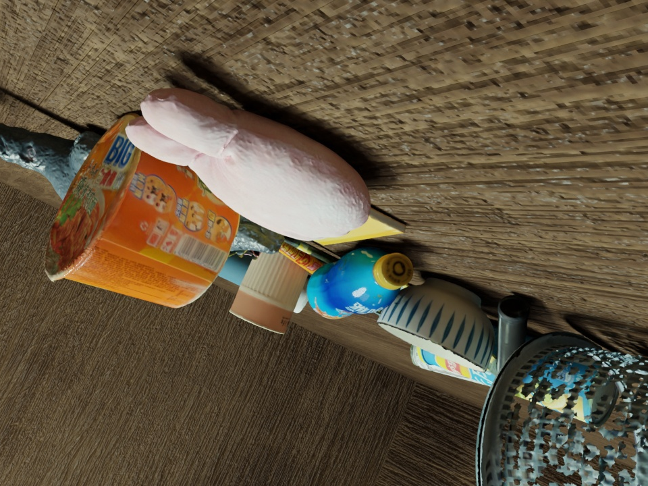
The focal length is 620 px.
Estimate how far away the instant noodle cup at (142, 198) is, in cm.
53.4
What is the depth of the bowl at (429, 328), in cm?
62.2
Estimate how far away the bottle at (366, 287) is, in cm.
62.4
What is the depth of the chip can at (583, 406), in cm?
68.8
